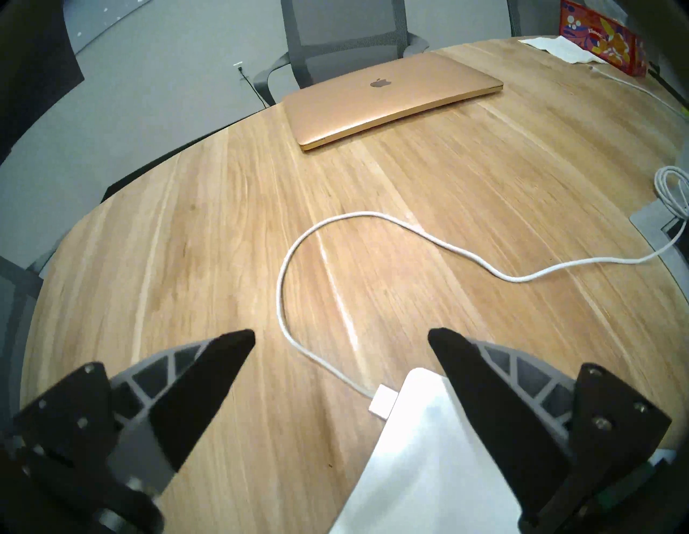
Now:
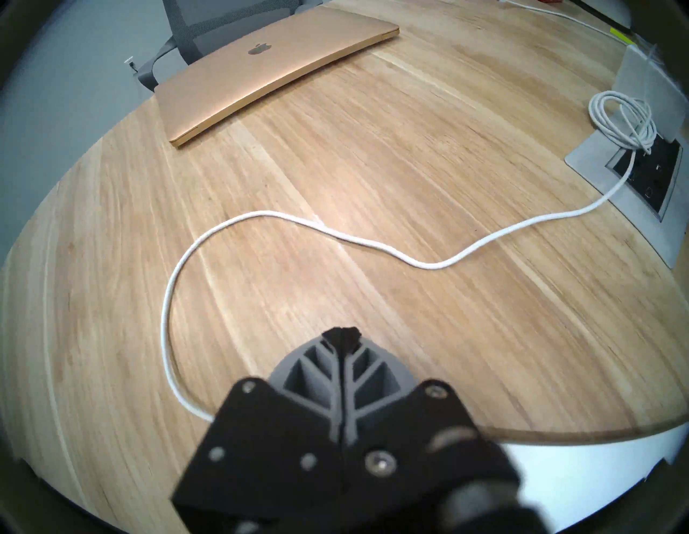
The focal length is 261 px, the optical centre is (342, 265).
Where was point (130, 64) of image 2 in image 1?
[239, 68]
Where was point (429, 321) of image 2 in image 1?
[502, 320]
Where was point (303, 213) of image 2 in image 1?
[407, 219]
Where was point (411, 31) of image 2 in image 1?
[512, 88]
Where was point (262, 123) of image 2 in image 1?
[378, 145]
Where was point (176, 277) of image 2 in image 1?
[295, 247]
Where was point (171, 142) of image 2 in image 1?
[300, 146]
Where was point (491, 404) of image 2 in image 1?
hidden
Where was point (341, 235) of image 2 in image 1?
[438, 241]
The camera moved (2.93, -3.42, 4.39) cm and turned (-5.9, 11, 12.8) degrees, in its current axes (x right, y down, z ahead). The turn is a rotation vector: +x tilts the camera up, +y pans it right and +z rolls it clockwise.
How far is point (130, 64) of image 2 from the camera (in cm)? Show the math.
Match in image 1: (239, 68)
Lens distortion: too large to triangulate
Depth by eye ≈ 130.9 cm
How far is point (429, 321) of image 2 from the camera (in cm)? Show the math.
Match in image 1: (502, 320)
Lens distortion: too large to triangulate
Depth by eye ≈ 14.5 cm
